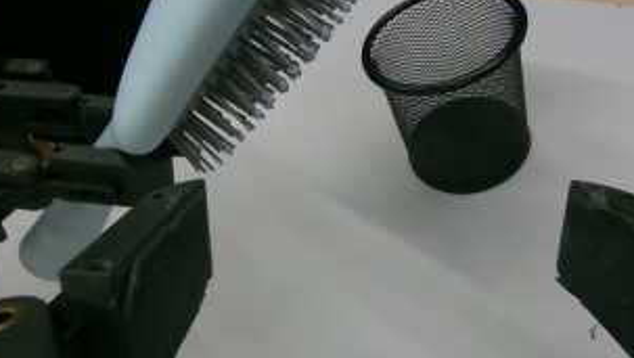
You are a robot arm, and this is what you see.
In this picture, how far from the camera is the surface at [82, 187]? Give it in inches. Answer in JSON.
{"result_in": 6.5}
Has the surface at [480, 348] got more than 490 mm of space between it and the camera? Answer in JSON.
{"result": false}
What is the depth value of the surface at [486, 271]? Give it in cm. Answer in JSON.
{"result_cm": 25.5}
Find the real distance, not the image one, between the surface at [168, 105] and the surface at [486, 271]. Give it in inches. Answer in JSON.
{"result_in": 7.7}
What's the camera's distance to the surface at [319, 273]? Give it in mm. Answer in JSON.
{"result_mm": 300}
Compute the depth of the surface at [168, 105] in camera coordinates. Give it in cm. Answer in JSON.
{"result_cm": 14.2}
